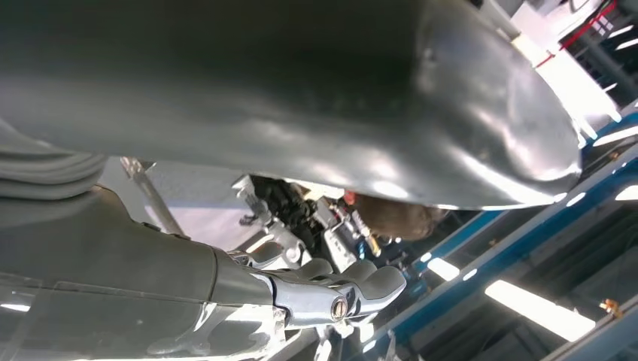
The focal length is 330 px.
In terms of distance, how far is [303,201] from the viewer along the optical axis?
222.2cm
